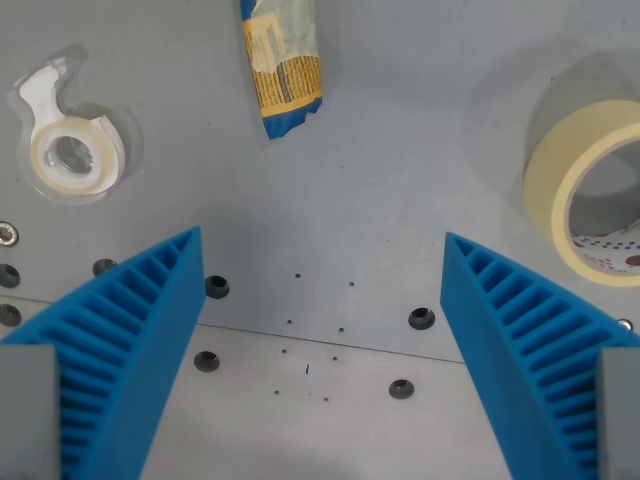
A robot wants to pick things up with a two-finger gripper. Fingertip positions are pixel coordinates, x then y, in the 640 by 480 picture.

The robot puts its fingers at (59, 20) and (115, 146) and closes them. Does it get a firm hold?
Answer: No

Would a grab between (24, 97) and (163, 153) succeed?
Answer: No

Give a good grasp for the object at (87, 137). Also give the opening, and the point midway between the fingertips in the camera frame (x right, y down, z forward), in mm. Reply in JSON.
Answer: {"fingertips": [[36, 107], [126, 201]], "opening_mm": 72, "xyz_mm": [-142, -53, 360]}

